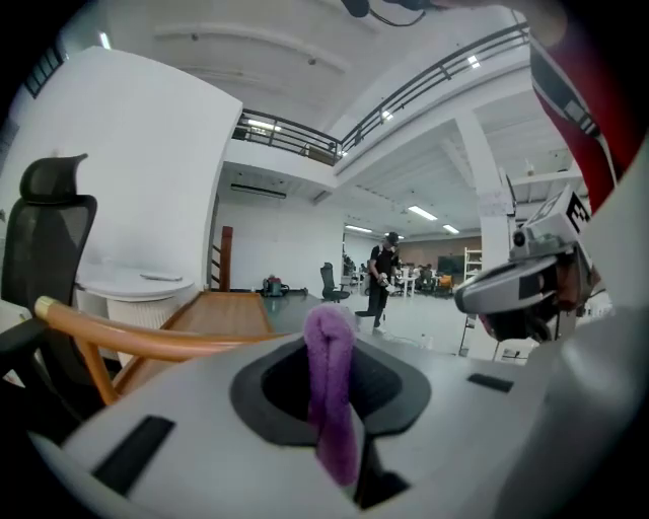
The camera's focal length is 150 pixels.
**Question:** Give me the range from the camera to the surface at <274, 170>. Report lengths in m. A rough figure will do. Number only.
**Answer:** 2.1

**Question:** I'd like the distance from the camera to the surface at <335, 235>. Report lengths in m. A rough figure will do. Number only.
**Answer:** 4.0

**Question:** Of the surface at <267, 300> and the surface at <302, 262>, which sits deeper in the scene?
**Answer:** surface at <302, 262>

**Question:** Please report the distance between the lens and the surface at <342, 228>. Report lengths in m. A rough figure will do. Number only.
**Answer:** 4.2

